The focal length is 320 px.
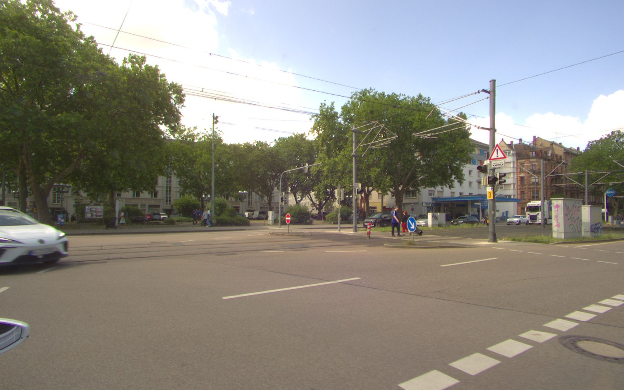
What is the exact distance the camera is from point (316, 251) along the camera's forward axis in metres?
11.4

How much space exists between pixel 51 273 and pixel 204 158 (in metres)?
51.6

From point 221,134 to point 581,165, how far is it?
278 ft

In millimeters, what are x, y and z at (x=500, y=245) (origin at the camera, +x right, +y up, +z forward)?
(8450, -1910, 14312)

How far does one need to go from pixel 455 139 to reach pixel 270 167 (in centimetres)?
3719

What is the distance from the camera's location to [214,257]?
973cm

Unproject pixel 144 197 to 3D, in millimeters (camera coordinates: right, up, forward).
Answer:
(-40350, 710, 76634)

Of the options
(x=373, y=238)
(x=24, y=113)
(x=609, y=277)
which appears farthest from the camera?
(x=24, y=113)

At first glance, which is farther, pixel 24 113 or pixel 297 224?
pixel 297 224

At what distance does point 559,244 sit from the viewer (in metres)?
15.1

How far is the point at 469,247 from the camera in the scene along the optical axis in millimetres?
13034

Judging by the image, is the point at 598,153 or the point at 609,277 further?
the point at 598,153

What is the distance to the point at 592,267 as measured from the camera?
9232 mm

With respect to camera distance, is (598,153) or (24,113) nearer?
(24,113)

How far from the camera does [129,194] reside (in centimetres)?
7492

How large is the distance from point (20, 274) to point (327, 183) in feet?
168

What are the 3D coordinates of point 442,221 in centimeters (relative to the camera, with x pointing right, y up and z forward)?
(1260, -190, 3082)

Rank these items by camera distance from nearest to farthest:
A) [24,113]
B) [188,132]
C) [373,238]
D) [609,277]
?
[609,277] → [373,238] → [24,113] → [188,132]

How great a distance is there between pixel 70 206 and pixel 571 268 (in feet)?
276

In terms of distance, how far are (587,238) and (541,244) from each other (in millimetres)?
4953

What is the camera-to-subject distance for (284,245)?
13.4 meters

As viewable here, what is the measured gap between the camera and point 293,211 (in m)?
38.9

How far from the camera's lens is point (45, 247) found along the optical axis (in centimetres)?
790
